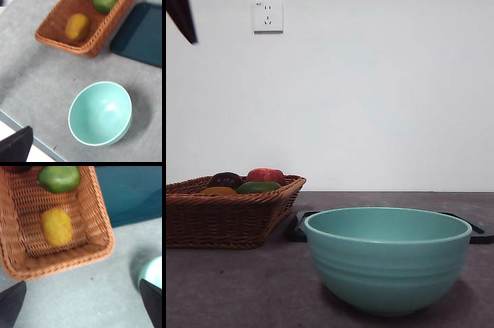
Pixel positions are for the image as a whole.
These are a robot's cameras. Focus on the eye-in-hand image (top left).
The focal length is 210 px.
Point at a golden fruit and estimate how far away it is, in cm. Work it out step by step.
Pixel: (76, 27)
Opposite edges: (73, 43), (81, 13)
Apparent size = √((81 - 73)² + (43 - 13)²) = 31 px
Real size ≈ 7.6 cm
Distance = focal length × real size / apparent size = 210 × 7.6 / 31 = 51.5 cm
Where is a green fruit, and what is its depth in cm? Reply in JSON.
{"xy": [105, 0], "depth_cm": 51.5}
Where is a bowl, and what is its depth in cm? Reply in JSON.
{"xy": [100, 112], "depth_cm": 42.3}
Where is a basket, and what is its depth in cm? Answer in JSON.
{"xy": [58, 26], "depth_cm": 57.6}
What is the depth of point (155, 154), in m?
0.354
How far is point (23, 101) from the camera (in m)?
0.520
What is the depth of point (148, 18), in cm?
51.0
